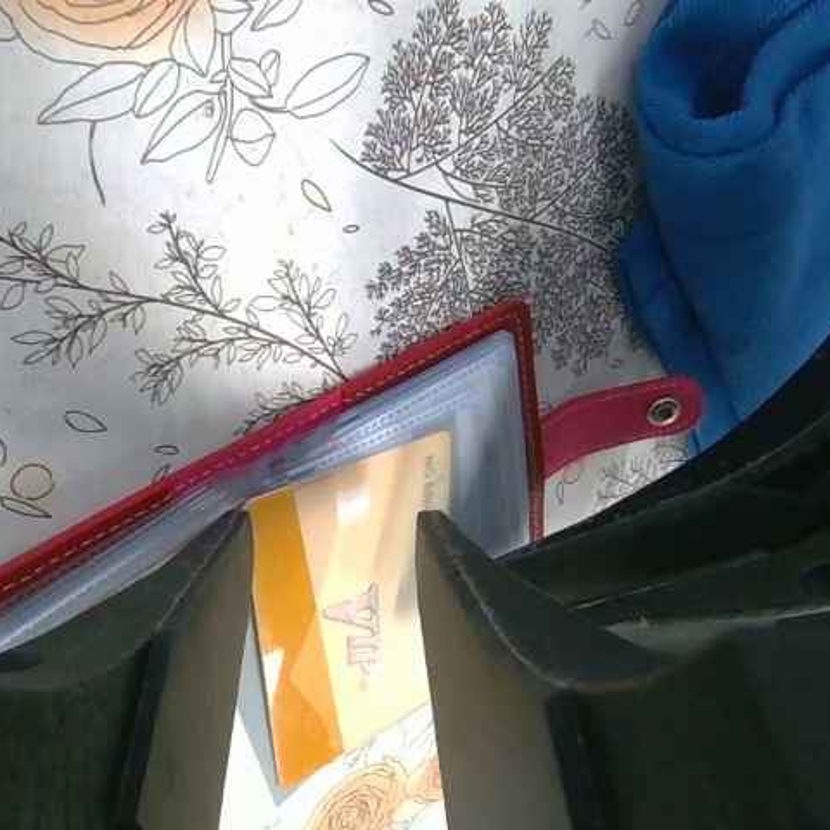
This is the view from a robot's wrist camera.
Question: Would the blue cloth @ (813, 102) have to move leftward in the picture to reach its centre?
Answer: yes

Question: Would a person facing the camera need to reach to their left to get the blue cloth @ (813, 102)?
Answer: yes

